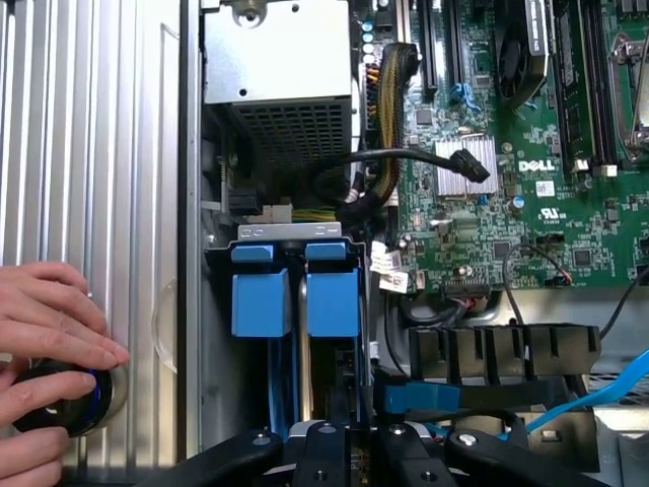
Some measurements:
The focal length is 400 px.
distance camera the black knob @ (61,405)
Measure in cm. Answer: 28.1 cm.
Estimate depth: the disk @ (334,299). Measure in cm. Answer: 16.8 cm.
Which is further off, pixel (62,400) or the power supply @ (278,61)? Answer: Pixel (62,400).
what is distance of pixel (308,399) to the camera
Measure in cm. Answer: 17.1 cm.
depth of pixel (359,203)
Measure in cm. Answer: 24.2 cm.
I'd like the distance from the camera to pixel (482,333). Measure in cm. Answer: 22.4 cm.
